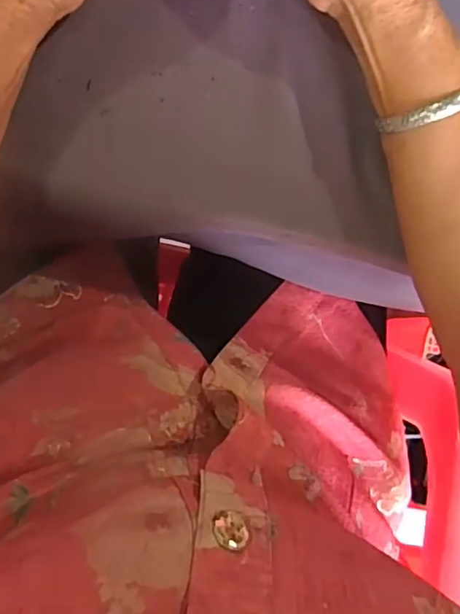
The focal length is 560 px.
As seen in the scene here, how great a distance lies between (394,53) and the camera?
0.851 feet

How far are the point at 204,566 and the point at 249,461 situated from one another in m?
0.084

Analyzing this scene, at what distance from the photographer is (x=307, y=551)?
0.207 meters

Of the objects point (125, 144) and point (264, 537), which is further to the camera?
point (125, 144)

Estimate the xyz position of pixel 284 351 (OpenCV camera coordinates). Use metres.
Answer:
(0.039, 0.030, 0.408)

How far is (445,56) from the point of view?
0.833ft

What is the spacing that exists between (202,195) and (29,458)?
16.3cm

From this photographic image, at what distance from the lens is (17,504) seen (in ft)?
0.872

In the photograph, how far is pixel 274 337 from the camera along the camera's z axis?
40.6 centimetres

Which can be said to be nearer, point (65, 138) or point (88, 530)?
point (88, 530)

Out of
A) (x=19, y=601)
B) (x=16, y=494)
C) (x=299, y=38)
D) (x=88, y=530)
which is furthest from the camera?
(x=299, y=38)

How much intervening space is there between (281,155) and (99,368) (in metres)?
0.158

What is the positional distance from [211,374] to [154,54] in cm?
17.7

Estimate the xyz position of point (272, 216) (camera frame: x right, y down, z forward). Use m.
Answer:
(0.024, -0.053, 0.314)

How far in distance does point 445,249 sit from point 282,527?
0.157 meters

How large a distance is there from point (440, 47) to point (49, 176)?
0.203m

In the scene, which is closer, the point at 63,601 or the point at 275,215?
the point at 63,601

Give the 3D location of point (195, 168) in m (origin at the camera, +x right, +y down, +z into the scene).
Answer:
(-0.019, -0.078, 0.304)

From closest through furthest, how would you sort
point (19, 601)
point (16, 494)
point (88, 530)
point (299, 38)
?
1. point (19, 601)
2. point (88, 530)
3. point (16, 494)
4. point (299, 38)

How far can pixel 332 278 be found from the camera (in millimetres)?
385

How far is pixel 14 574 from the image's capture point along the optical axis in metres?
0.175

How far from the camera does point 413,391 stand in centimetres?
44.1

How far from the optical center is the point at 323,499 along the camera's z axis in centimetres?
30.4
